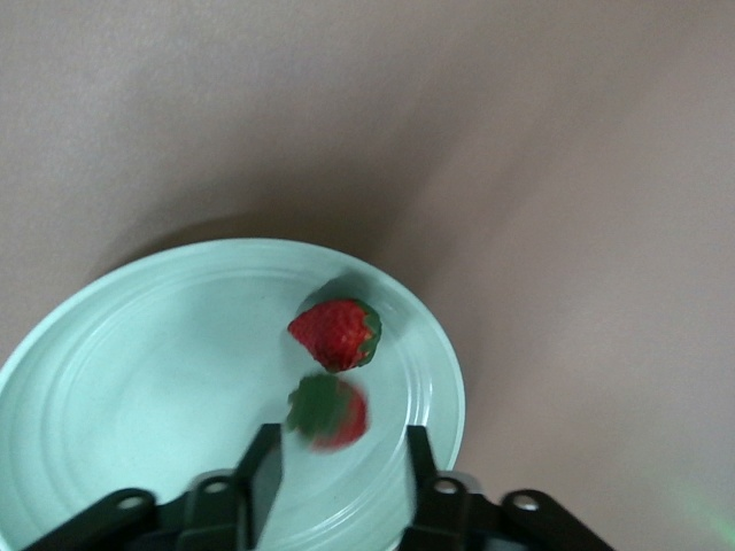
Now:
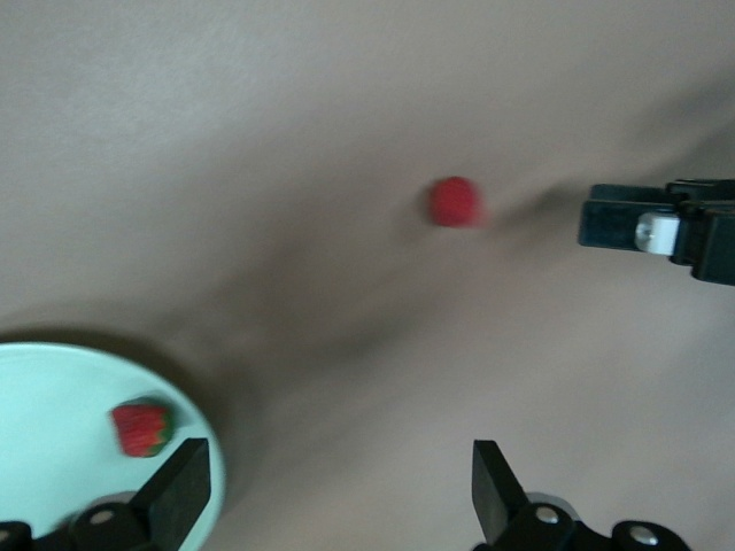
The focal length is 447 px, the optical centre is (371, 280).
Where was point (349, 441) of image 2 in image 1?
[585, 275]
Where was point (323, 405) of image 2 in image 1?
[541, 236]
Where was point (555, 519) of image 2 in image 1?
on the gripper
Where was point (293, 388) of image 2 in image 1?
[498, 223]
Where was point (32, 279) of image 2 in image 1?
[116, 176]
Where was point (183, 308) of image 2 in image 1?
[323, 151]
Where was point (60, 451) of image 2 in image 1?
[248, 399]
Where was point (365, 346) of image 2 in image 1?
[576, 128]
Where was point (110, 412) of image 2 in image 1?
[288, 328]
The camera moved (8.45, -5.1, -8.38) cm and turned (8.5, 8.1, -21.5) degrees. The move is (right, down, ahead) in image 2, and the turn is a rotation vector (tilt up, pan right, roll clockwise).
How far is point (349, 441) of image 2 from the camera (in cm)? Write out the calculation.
Match in image 1: (585, 275)
Lens distortion: small
With the camera's turn undone = (585, 275) rotated by (-8.5, -8.1, 21.5) degrees = (492, 404)
Shift in x = 492 − 349 = 143 px
Pixels from centre = 492 − 371 = 121 px
Depth = (focal length × move right − pixels from centre × move ahead) / shift = (447 × 8.45 − 121 × (-8.38)) / 143 = (3777.15 − (-1013.98)) / 143 = 4791.13 / 143 = 33.5 cm
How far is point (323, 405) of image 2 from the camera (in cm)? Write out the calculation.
Match in image 1: (541, 236)
Lens distortion: small
With the camera's turn undone = (541, 236) rotated by (-8.5, -8.1, 21.5) degrees = (466, 353)
Shift in x = 466 − 323 = 143 px
Pixels from centre = 466 − 371 = 95 px
Depth = (focal length × move right − pixels from centre × move ahead) / shift = (447 × 8.45 − 95 × (-8.38)) / 143 = (3777.15 − (-796.1)) / 143 = 4573.25 / 143 = 32.0 cm
